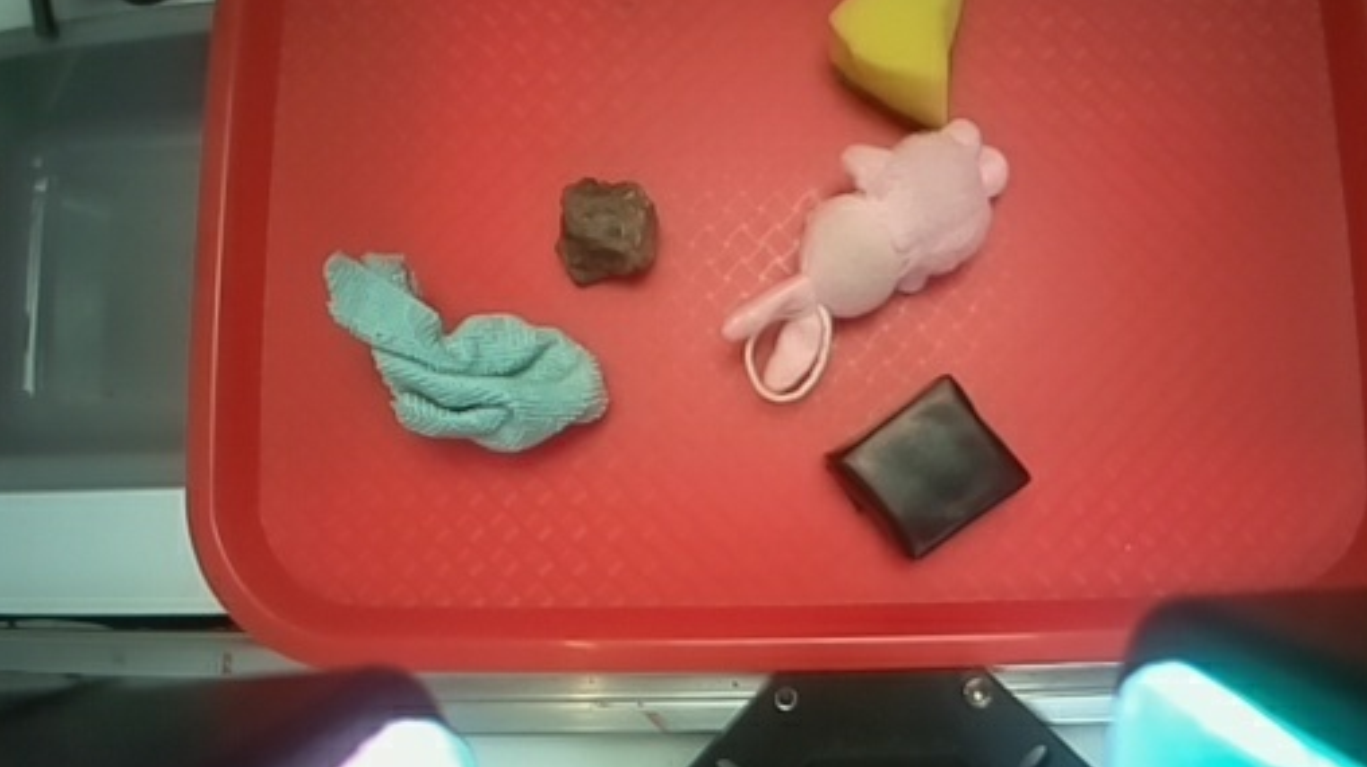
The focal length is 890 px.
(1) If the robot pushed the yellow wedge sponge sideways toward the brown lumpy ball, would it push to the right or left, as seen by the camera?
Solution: left
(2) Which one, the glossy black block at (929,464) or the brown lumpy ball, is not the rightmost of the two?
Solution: the brown lumpy ball
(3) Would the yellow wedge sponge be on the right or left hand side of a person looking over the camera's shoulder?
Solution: right
